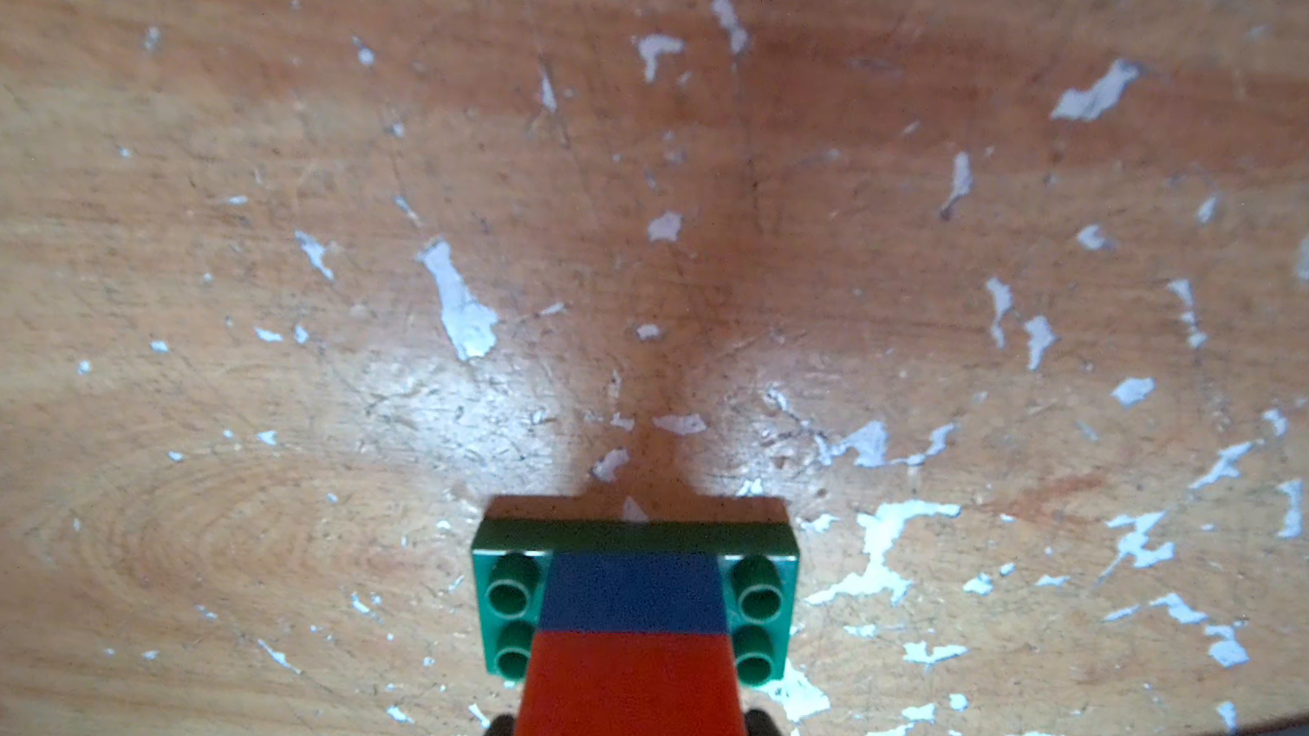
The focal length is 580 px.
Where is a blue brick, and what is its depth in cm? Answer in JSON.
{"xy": [631, 593], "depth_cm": 10.2}
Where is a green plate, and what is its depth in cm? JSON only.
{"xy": [509, 602], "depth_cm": 11.4}
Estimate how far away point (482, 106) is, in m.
0.088
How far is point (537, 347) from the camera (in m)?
0.105
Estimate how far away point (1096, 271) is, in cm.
9.6
